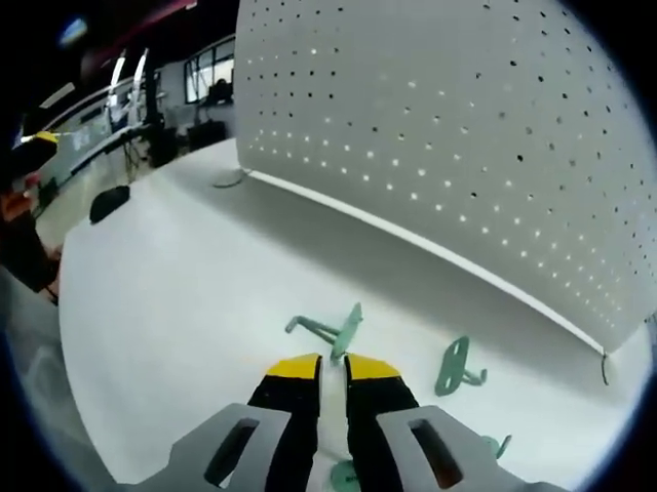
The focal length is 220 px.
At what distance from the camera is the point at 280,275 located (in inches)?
6.86

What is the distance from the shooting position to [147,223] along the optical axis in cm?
20.7

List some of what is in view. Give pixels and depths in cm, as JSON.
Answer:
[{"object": "pegboard", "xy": [462, 133], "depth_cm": 13.3}, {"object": "table", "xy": [154, 308], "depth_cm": 13.2}]

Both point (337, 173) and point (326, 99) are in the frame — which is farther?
point (337, 173)

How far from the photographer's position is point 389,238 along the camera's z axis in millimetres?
220

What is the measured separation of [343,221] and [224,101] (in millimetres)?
2631

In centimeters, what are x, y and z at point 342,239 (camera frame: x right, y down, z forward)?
(1.0, -1.4, 21.3)

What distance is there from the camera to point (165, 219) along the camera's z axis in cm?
21.6

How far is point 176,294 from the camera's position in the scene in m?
0.15

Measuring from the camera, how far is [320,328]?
0.472 feet

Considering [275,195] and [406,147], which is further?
[275,195]

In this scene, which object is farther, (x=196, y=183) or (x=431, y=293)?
(x=196, y=183)

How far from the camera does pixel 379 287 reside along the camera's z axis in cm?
17.4

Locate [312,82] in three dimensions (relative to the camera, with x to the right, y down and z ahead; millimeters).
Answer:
(-20, -174, 170)

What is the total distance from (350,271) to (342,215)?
8.0cm

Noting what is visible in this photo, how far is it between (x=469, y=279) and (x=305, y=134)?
0.761 ft

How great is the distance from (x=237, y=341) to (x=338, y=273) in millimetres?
97

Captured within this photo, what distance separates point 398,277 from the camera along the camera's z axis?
18.4 centimetres
